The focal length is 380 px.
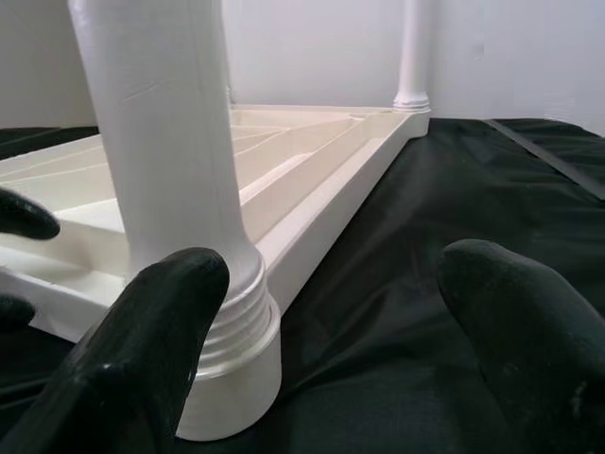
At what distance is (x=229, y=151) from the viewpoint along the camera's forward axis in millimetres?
115

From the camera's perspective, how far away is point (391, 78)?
0.576 metres

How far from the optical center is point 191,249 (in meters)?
0.094

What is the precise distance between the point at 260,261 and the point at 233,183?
0.097ft

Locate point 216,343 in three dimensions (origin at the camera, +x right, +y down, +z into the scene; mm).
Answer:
(-26, 35, 111)

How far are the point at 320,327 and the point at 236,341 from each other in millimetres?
60

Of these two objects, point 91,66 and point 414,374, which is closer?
point 91,66

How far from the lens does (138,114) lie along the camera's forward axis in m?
0.100

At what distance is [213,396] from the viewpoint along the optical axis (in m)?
0.116

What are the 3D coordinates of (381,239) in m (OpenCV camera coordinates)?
(0.049, 0.011, 0.241)

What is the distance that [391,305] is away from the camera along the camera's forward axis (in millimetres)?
180

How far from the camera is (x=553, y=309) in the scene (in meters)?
0.065

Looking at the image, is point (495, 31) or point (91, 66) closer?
point (91, 66)

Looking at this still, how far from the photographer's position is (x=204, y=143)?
0.108 metres

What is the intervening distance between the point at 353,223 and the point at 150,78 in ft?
0.625

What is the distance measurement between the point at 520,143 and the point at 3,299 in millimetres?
475

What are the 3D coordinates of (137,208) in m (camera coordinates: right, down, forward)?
(-0.047, -0.004, 0.107)

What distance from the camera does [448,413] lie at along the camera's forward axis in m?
0.127

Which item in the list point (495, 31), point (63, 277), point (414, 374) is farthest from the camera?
point (495, 31)

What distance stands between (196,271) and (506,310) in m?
0.063

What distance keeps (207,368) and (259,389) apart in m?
0.024

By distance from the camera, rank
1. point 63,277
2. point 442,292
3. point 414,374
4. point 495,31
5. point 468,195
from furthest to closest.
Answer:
1. point 495,31
2. point 468,195
3. point 63,277
4. point 414,374
5. point 442,292
